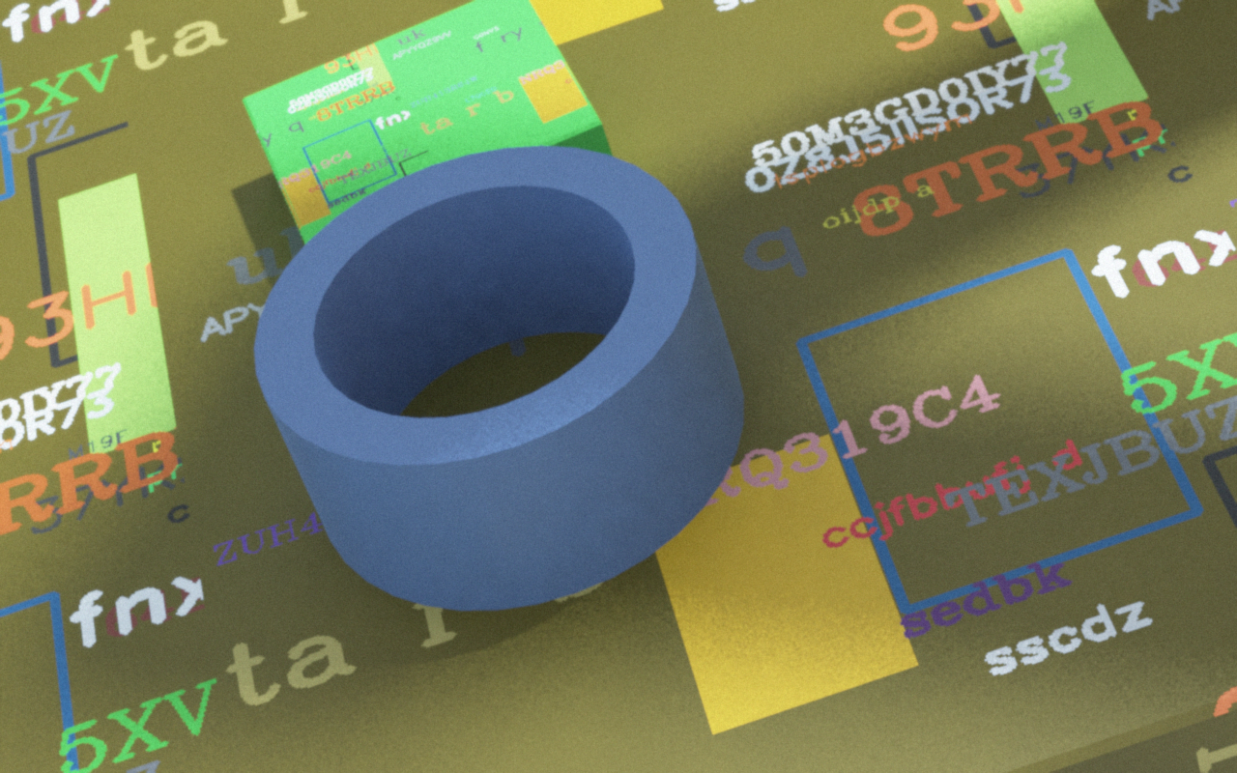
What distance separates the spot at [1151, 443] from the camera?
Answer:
about 72.2 cm
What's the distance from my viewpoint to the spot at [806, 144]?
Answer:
about 82.6 cm
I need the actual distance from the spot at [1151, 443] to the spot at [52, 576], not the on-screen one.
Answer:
about 26.2 cm
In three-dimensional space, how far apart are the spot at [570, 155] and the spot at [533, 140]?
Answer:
about 4.5 cm
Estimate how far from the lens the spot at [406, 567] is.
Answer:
about 73.5 cm
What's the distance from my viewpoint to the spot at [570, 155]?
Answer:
about 76.9 cm
